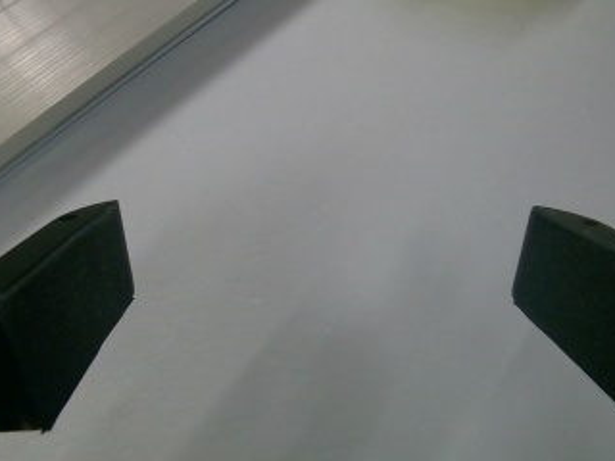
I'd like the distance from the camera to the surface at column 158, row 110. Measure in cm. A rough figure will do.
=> It's roughly 21 cm from the lens.
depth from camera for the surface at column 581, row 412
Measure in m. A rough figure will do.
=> The surface at column 581, row 412 sits about 0.12 m away.
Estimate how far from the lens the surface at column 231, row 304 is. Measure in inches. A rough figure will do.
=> About 6 in.
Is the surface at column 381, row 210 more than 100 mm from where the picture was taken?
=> Yes
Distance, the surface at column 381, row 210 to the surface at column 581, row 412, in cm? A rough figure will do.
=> Roughly 9 cm in a straight line.
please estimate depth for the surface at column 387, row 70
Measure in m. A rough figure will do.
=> I'd estimate 0.21 m.
